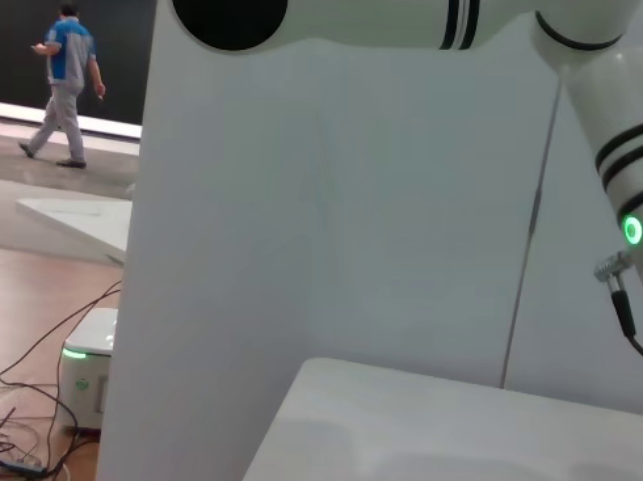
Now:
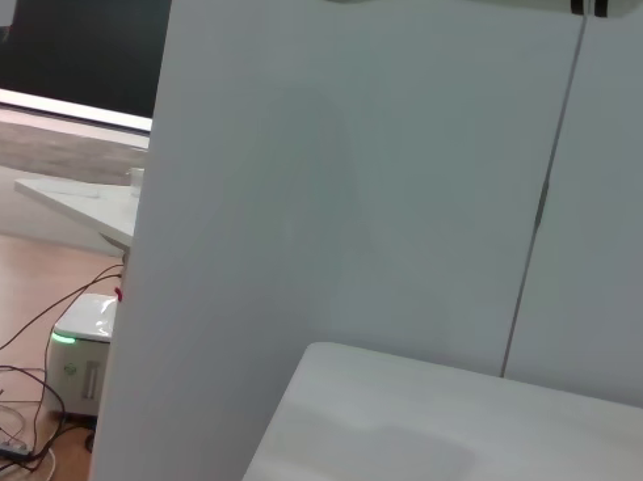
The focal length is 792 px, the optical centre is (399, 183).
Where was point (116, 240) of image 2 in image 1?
[114, 257]
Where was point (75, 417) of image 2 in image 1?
[89, 432]
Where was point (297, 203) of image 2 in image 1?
[288, 219]
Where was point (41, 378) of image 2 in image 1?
[53, 394]
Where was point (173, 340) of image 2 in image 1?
[169, 360]
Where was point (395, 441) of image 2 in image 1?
[388, 460]
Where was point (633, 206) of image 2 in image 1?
hidden
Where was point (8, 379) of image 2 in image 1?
[20, 396]
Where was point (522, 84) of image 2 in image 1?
[511, 91]
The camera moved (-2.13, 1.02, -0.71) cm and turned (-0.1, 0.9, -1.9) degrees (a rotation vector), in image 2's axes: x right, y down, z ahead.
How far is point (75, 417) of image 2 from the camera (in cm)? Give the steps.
In image 1: (89, 432)
Lens distortion: small
Without the rotation = (89, 432) rotated by (0.1, -0.9, 1.9) degrees = (67, 421)
Parallax in x = 67 − 75 = -8 px, too small to triangulate
Depth ≈ 204.8 cm
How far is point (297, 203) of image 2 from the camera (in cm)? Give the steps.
In image 1: (288, 219)
Lens distortion: small
Without the rotation = (288, 219) rotated by (0.1, -0.9, 1.9) degrees = (274, 214)
Parallax in x = 274 − 297 = -23 px
Pixels from centre = 274 − 399 = -125 px
Depth = (focal length × move right − pixels from centre × move ahead) / parallax = (792 × (-2.13) − (-125) × (-0.71)) / (-23) = (-1686.96 − 88.75) / (-23) = -1775.71 / (-23) = 77.2 cm
